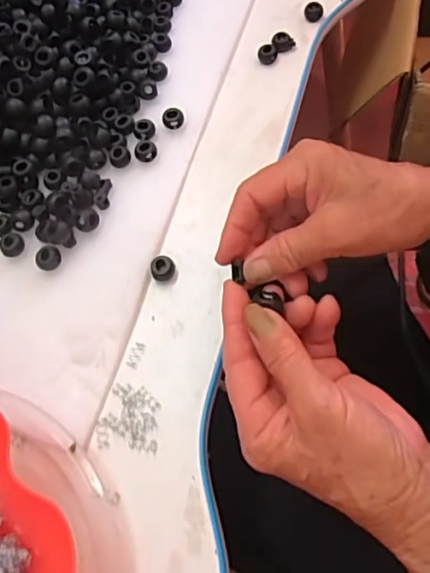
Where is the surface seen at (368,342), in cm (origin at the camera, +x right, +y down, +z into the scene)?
(12.4, 4.0, 45.5)

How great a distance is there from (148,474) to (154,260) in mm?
132

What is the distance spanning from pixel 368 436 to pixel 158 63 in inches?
13.17

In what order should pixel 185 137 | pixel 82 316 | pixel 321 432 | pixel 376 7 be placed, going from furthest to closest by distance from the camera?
pixel 376 7, pixel 185 137, pixel 82 316, pixel 321 432

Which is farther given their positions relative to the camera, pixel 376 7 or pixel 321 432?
pixel 376 7

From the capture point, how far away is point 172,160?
1.384ft

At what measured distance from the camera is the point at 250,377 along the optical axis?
0.308 metres

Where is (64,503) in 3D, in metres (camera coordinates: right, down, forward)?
(-0.088, 0.122, 0.348)

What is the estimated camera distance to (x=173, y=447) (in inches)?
13.89

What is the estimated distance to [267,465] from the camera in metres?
0.297

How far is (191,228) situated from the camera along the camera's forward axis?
40.1cm

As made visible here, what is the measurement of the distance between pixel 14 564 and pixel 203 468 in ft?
0.359

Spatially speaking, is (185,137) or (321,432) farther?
(185,137)

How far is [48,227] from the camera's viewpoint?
39.1 centimetres

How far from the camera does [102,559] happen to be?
335 millimetres

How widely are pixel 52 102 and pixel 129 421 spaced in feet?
0.813

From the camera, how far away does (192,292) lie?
1.278ft

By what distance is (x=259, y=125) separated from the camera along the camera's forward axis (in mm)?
433

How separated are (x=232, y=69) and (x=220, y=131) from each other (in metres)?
0.069

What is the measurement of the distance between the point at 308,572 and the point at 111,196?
32.8 cm

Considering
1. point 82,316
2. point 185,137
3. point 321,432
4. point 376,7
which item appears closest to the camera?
point 321,432

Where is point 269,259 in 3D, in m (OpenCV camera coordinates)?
(0.032, -0.018, 0.313)

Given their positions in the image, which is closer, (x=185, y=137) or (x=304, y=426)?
(x=304, y=426)
